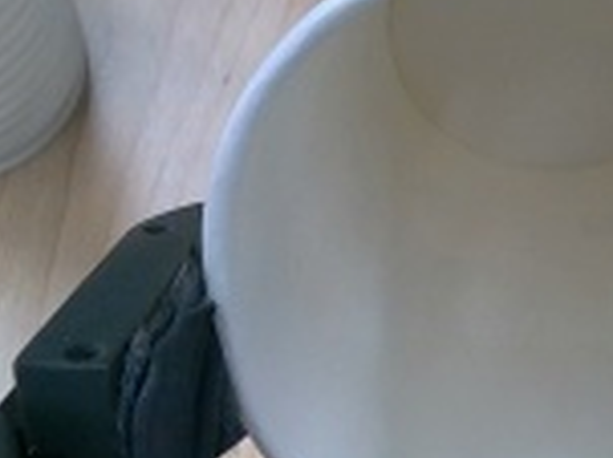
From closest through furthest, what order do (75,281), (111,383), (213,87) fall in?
(111,383), (75,281), (213,87)

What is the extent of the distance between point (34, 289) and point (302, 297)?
0.437 feet

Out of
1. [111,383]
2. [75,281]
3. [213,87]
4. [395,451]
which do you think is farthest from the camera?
[213,87]

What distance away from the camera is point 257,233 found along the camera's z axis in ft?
0.303

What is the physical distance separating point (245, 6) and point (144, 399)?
0.630 ft

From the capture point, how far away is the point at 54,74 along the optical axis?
218 mm

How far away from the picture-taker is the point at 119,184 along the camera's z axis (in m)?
0.230

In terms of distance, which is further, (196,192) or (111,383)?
(196,192)

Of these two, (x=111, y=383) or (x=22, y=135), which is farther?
(x=22, y=135)

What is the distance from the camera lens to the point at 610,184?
127 mm

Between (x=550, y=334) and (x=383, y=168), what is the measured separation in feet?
0.106

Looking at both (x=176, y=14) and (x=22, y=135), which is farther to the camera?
(x=176, y=14)

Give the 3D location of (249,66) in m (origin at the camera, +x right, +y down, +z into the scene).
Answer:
(-0.015, -0.044, 0.245)

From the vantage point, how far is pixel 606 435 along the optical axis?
101mm

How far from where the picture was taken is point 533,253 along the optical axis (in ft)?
0.412

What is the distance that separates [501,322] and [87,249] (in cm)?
13.1

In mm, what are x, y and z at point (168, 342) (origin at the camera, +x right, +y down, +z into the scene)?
(-12, 10, 80)

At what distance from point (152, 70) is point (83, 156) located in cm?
3.0

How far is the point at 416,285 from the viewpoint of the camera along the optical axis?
0.121 m

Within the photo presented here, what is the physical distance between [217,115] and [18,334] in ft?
0.243

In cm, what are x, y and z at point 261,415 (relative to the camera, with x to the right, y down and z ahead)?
(-0.4, 1.9, 9.2)

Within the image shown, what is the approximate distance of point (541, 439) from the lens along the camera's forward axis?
4.09 inches

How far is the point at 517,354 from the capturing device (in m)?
0.115
